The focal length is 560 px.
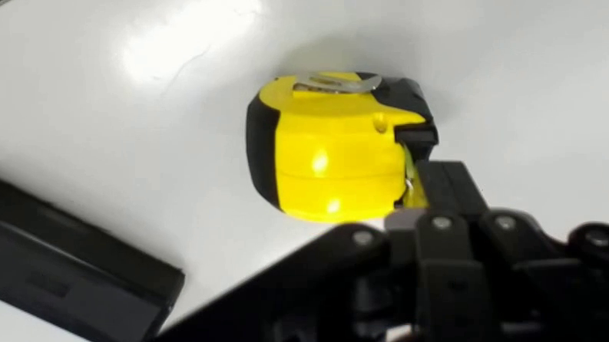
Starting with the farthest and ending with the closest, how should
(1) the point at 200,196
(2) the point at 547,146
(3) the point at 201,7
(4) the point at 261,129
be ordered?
(1) the point at 200,196
(2) the point at 547,146
(3) the point at 201,7
(4) the point at 261,129

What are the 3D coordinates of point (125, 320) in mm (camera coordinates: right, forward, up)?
(-93, 307, -78)

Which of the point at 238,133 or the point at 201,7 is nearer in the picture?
the point at 201,7

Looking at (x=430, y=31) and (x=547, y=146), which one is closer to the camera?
(x=430, y=31)

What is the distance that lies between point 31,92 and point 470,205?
23.0 cm

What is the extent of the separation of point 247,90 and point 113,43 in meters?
0.066

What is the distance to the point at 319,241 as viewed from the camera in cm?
12.2

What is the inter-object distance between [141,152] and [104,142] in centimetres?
1.9

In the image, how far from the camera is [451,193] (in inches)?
5.70

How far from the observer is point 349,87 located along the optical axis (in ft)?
0.725

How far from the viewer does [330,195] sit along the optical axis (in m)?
0.207

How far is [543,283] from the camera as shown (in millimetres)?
98

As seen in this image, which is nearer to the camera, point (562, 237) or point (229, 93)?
point (229, 93)

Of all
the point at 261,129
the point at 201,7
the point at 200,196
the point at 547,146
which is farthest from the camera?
the point at 200,196

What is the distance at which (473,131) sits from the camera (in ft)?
0.924

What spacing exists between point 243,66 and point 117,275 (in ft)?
0.418

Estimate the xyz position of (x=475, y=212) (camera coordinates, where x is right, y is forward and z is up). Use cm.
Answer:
(4.2, 13.6, -1.0)

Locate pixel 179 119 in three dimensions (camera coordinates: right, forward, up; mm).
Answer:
(-62, 285, 26)

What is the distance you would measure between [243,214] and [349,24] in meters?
0.118

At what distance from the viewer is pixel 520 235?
0.401ft

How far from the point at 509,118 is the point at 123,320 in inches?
8.89

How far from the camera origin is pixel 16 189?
305 mm

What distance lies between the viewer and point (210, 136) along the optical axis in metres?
0.288
